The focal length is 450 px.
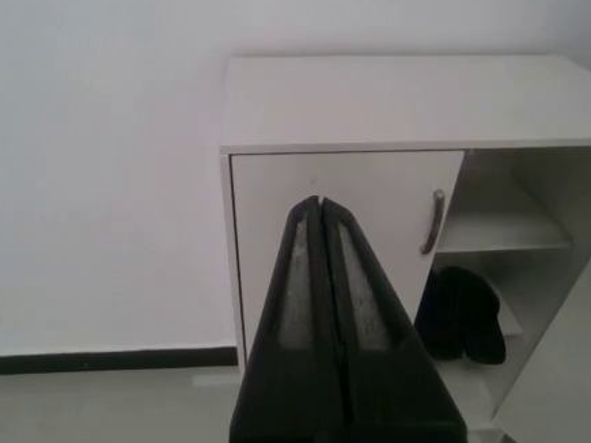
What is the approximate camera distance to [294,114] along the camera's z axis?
1.739 feet

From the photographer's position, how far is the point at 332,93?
584 mm

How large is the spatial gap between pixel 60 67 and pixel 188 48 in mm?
206

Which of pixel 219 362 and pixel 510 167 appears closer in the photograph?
pixel 510 167

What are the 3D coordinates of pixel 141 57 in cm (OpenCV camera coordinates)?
(-24.4, -26.0, 71.0)

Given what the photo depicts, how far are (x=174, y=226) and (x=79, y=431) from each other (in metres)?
0.588

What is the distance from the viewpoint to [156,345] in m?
1.134

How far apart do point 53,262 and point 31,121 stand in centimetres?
32.8

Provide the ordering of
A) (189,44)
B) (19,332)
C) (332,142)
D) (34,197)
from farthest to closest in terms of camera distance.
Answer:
(19,332) → (34,197) → (189,44) → (332,142)

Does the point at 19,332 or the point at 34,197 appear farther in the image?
the point at 19,332

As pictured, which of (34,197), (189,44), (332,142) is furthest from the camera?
(34,197)

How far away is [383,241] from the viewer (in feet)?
1.885

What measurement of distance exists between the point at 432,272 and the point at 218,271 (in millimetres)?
458

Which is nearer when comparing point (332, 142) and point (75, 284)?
point (332, 142)

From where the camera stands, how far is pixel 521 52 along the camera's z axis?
0.762 metres

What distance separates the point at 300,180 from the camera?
1.643 feet

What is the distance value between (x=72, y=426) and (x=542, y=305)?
107.6 centimetres

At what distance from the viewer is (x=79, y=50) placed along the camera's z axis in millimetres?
694

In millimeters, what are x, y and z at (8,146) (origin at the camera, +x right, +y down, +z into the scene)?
(-505, -132, 775)

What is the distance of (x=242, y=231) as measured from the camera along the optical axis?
0.531m

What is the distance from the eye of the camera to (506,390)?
908 millimetres

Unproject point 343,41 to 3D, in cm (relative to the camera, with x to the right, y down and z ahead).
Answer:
(7.6, -28.8, 72.5)

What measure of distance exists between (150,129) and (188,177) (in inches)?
4.41
